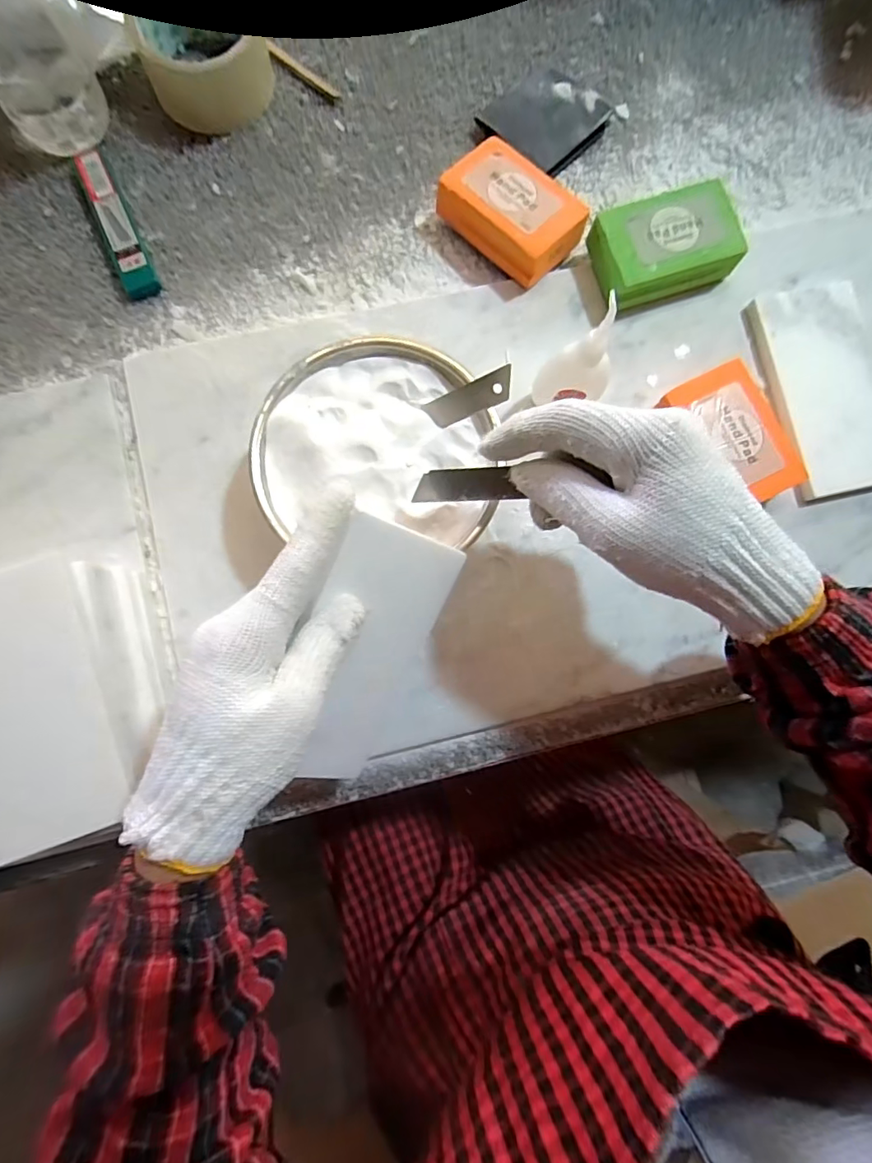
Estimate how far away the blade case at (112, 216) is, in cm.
37.9
